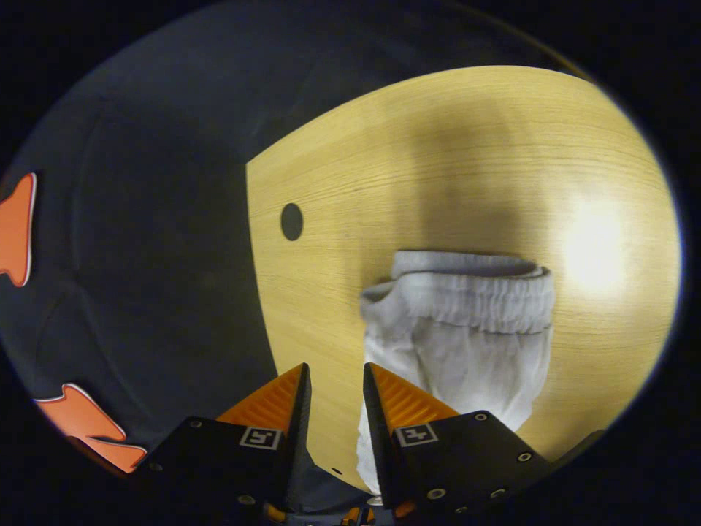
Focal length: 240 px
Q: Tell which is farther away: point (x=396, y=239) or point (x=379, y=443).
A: Point (x=396, y=239)
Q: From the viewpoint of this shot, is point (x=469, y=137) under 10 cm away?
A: No
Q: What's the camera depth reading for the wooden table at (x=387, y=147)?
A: Around 25.0 cm
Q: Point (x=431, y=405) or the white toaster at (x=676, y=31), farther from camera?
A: Not found
